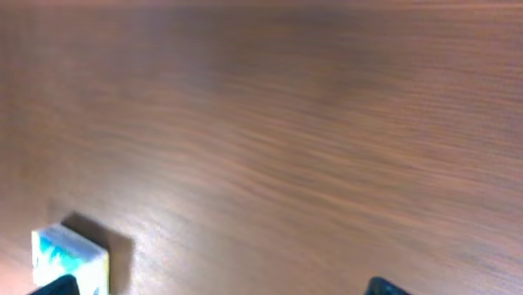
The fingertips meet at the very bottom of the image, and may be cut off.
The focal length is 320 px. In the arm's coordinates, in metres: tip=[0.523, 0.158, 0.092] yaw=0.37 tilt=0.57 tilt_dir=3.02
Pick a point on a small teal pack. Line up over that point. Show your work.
Small teal pack: at (65, 255)
Going straight down, the gripper lands at: (307, 212)
Gap right in the image ≈ -0.184 m
Gap up in the image ≈ -0.057 m
Image right, in the arm's axes = (cos(yaw), sin(yaw)) = (cos(0.37), sin(0.37)) = (0.932, 0.362)
Image up, in the arm's axes = (-sin(yaw), cos(yaw)) = (-0.362, 0.932)
Move = gap right · image right + gap up · image up = -0.184 · (0.932, 0.362) + (-0.057) · (-0.362, 0.932) = (-0.151, -0.120) m
Goal = tip + move = (0.523, 0.158) + (-0.151, -0.120) = (0.372, 0.038) m
Distance to move = √((-0.151)² + (-0.120)²) = 0.193 m
Lined up before the move (within 0.02 m)? 0.193 ≥ 0.02, so no
